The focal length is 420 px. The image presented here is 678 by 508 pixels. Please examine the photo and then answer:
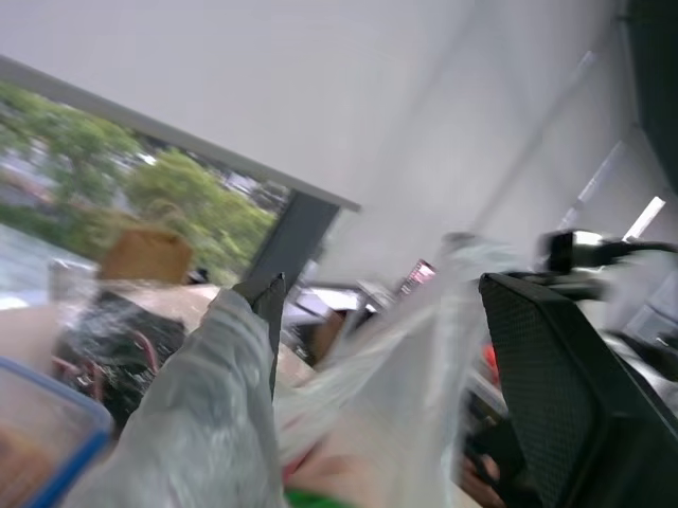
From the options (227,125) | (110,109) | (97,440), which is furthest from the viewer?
(227,125)

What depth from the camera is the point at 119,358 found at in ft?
1.296

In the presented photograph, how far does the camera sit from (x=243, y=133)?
833 millimetres

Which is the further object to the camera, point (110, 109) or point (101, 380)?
point (110, 109)

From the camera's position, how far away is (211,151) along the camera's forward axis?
799mm

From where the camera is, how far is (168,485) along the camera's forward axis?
2.17 inches

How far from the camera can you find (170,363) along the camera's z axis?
73 millimetres

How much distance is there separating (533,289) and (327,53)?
885 mm

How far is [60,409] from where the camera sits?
331 millimetres

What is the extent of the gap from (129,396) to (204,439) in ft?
1.193

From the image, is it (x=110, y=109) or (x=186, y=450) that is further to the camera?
(x=110, y=109)

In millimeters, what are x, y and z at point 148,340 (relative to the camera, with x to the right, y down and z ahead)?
(-201, 87, 433)

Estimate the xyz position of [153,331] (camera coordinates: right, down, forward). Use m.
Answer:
(-0.204, 0.081, 0.450)

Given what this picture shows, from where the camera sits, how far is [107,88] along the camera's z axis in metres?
0.574

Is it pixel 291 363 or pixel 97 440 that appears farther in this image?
pixel 291 363

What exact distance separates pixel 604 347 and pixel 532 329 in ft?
0.042

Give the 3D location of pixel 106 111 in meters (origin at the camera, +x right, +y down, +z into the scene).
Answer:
(-0.328, -0.203, 0.575)

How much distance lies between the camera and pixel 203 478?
6.0 centimetres

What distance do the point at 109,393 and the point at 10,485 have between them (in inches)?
4.37

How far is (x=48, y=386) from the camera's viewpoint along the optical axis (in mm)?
369

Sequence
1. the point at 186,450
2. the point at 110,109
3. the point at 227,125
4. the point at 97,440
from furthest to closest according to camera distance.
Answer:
the point at 227,125
the point at 110,109
the point at 97,440
the point at 186,450

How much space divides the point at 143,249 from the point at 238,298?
88.0 cm

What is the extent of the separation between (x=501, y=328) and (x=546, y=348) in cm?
2.3
